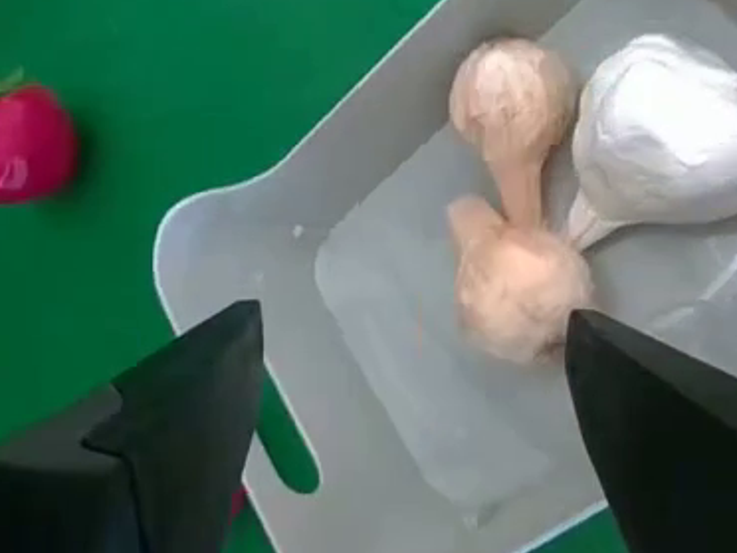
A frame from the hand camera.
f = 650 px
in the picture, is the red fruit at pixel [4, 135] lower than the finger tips No.
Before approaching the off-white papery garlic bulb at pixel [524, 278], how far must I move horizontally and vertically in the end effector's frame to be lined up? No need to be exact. Right: 4 centimetres, down: 3 centimetres.
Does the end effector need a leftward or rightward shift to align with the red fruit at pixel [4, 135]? Left.
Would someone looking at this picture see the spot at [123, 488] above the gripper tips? No.
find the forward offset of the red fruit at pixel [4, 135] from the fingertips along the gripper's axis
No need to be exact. 22 centimetres.
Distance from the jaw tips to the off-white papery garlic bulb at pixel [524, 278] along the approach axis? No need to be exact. 8 centimetres.
